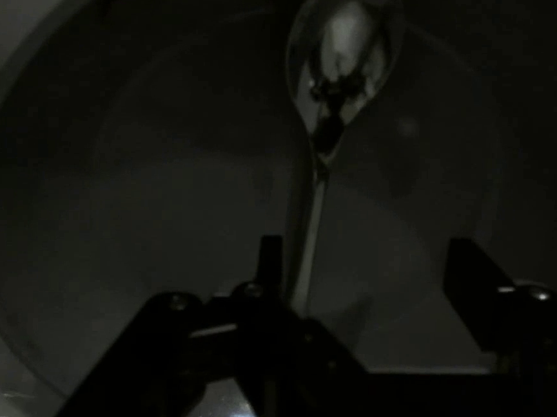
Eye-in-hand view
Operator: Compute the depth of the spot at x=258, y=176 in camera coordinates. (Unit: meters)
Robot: approximately 0.192m
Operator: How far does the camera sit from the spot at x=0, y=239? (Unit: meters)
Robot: approximately 0.142m
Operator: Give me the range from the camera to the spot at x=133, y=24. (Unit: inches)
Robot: approximately 5.2in
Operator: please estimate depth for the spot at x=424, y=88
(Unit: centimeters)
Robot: approximately 17.0cm
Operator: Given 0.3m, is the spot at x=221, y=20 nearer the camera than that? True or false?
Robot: true
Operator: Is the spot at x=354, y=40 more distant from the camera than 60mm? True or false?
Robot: true
